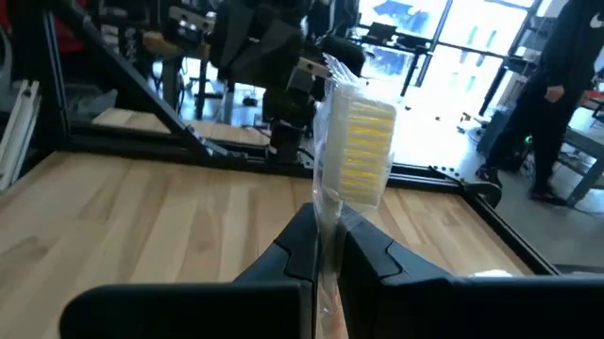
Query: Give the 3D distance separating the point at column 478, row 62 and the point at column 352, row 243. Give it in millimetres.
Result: 4995 millimeters.
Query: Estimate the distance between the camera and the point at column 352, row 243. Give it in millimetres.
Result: 77 millimeters.
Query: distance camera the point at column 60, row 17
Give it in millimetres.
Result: 385 millimeters.
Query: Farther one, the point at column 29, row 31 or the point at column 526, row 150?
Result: The point at column 526, row 150.
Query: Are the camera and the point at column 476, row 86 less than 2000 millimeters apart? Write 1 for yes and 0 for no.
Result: 0
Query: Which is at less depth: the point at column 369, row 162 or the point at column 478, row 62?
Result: The point at column 369, row 162.
